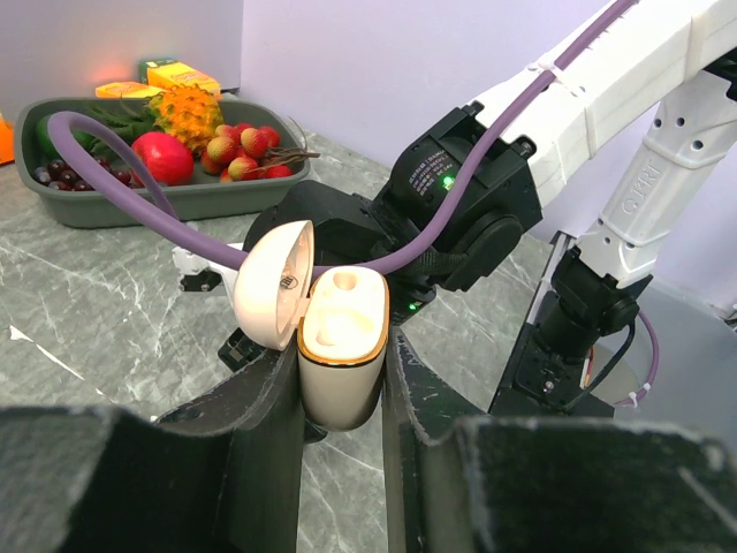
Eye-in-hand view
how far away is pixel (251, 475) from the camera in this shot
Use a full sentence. Pixel (251, 475) lies at roughly 68 mm from the camera.
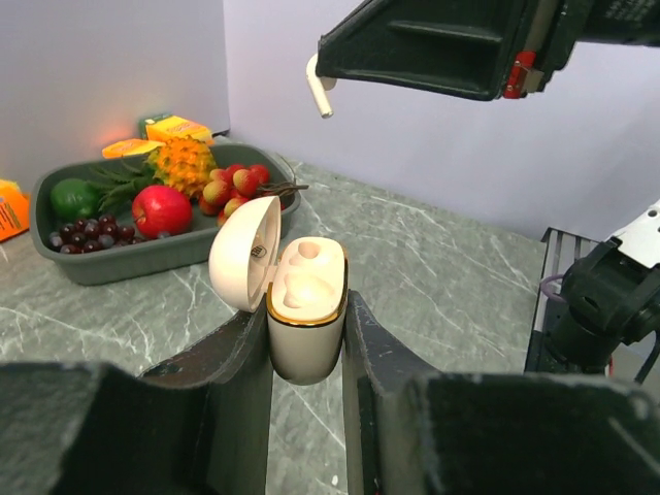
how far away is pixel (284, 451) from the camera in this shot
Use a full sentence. Pixel (284, 451) lies at roughly 369 mm from the camera.
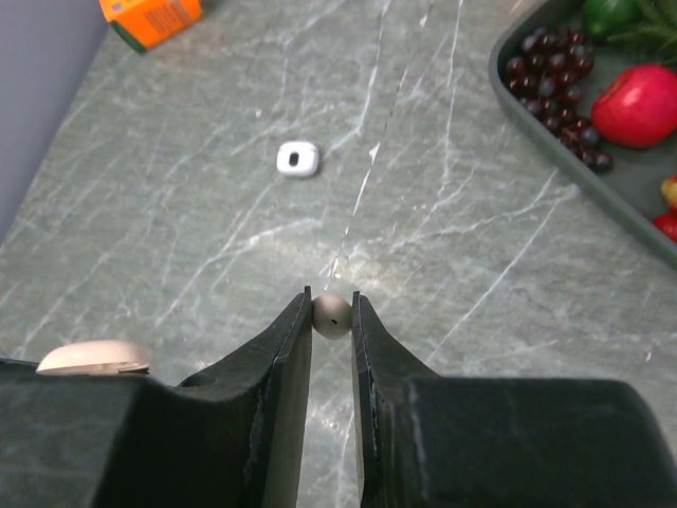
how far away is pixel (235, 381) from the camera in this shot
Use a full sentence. Pixel (235, 381) lies at roughly 73 mm from the camera.
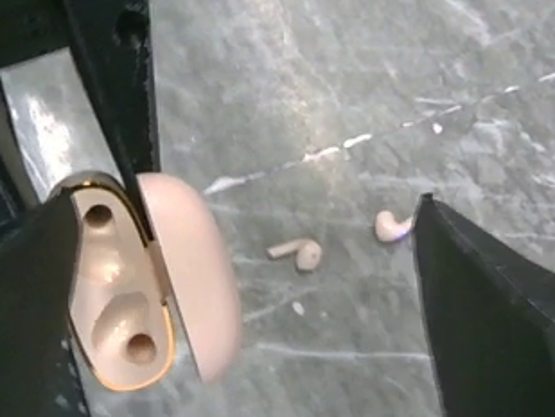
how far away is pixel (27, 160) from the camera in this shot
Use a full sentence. Pixel (27, 160) lies at roughly 441 mm from the camera.
